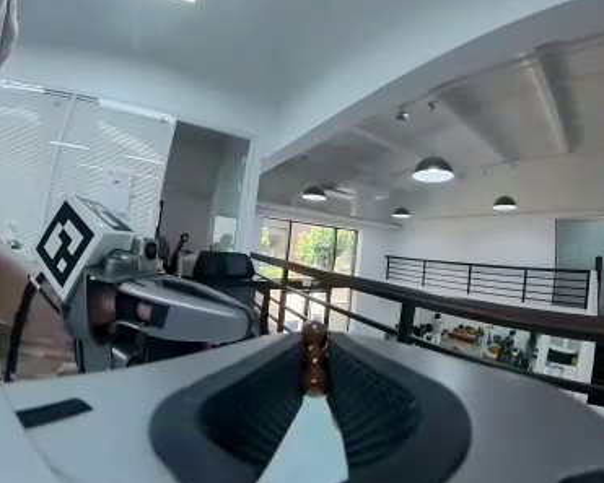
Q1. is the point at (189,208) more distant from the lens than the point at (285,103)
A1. yes

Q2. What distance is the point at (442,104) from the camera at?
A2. About 3.07 meters.

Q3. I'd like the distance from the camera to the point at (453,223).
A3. It's about 6.02 meters away.

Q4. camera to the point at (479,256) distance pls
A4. 5.45 meters.

